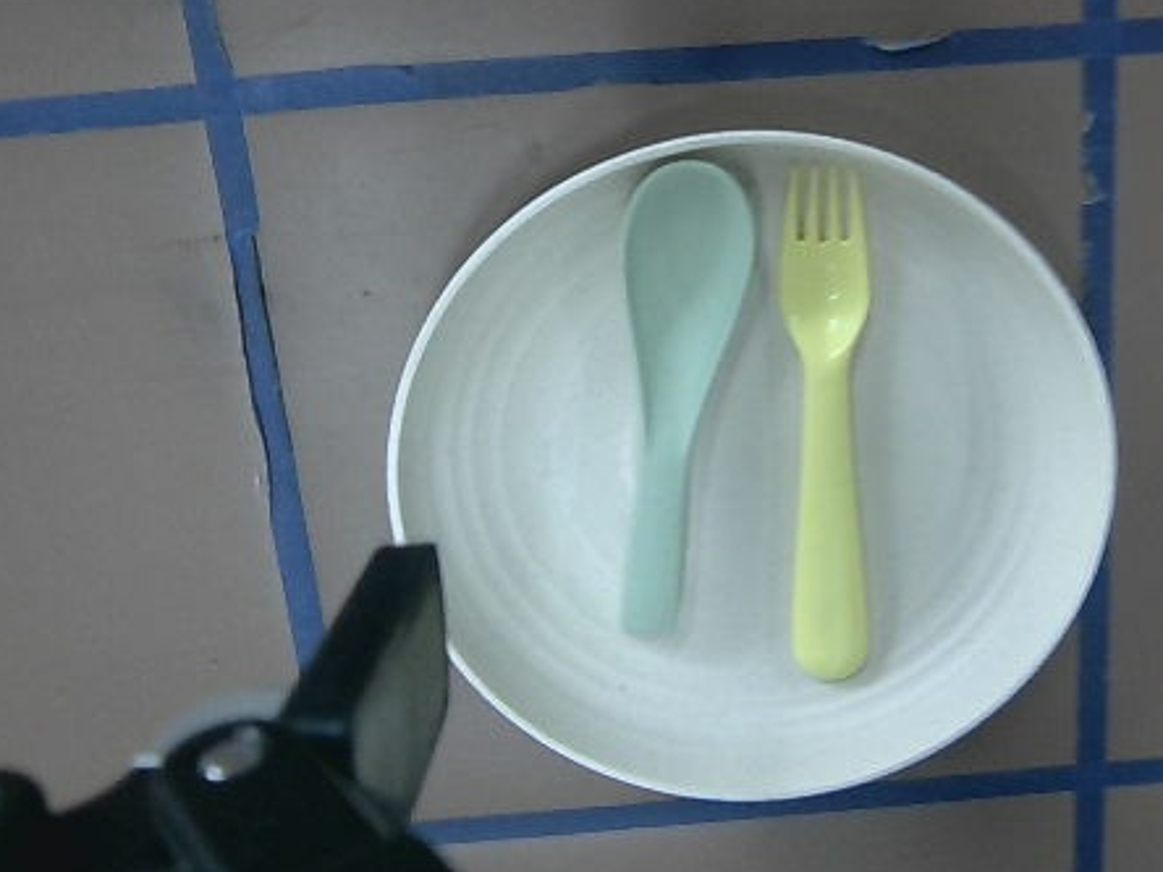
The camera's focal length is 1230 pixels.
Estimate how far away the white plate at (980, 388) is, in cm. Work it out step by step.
True span ~ 19.9 cm
Edge pixels: (616, 160), (896, 769)
Span in pixels = sqrt((896 - 616)**2 + (769 - 160)**2) = 670 px
Depth = focal length * true span / span in pixels = 1230 * 19.9 / 670 = 36.5 cm
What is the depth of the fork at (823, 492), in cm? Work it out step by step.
True span ~ 15.4 cm
Edge pixels: (823, 168), (823, 679)
Span in pixels = 679 - 168 = 511 px
Depth = focal length * true span / span in pixels = 1230 * 15.4 / 511 = 37.1 cm
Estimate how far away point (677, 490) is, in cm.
35.0
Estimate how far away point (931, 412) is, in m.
0.36
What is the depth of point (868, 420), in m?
0.36
